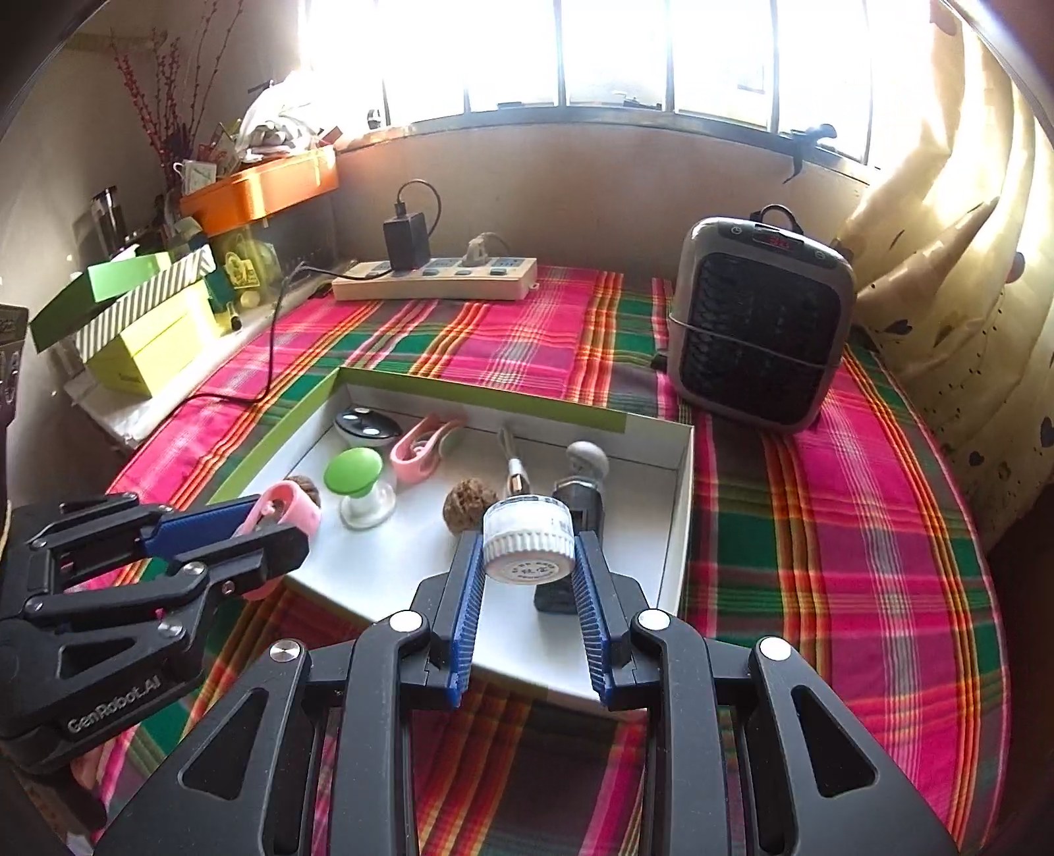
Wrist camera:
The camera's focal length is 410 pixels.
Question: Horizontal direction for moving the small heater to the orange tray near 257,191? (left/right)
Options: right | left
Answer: left

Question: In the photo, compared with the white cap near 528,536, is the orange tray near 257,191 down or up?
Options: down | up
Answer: up

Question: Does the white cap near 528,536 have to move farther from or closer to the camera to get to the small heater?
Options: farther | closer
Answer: farther

